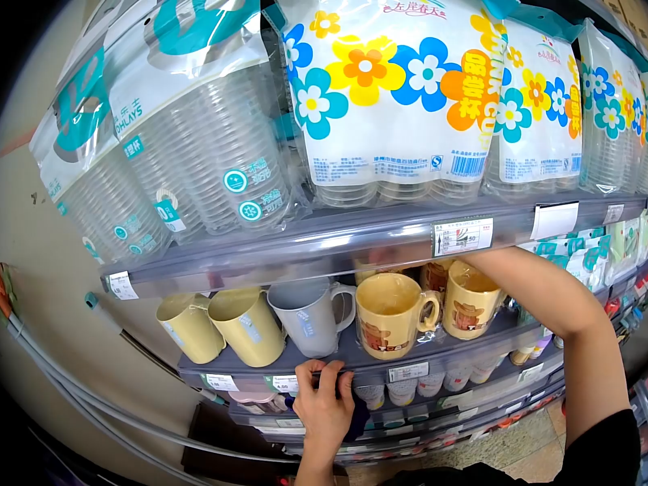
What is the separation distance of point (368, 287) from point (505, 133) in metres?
0.255

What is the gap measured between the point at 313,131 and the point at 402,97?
2.42 inches

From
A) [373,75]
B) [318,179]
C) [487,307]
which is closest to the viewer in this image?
[373,75]

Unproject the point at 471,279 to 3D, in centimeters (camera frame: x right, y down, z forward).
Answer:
(21.4, 5.2, 31.5)

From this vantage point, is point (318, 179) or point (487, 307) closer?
point (318, 179)

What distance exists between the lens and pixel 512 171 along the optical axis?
16.6cm

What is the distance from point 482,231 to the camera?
18.7cm

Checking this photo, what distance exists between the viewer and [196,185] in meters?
0.202

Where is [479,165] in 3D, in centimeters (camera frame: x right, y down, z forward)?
(12.0, -6.3, 16.2)

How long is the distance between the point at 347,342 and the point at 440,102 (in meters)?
0.334

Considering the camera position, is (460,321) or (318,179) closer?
(318,179)

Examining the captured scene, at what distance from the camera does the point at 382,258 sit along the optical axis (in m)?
0.338

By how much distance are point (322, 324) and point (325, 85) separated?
28.2 cm

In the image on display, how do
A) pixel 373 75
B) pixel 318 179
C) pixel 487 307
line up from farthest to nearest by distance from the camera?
pixel 487 307 > pixel 318 179 > pixel 373 75

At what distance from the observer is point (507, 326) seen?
0.295m

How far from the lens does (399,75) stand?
11.9 centimetres

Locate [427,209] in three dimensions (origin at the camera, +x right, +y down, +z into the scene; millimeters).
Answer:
(86, -29, 195)

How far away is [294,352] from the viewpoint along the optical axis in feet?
1.202

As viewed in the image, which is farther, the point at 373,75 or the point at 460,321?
the point at 460,321

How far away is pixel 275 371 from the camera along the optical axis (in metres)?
0.345

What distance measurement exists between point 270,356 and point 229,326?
0.282ft

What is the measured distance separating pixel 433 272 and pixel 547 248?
0.694 ft

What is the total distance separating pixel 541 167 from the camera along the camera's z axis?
15.8 cm
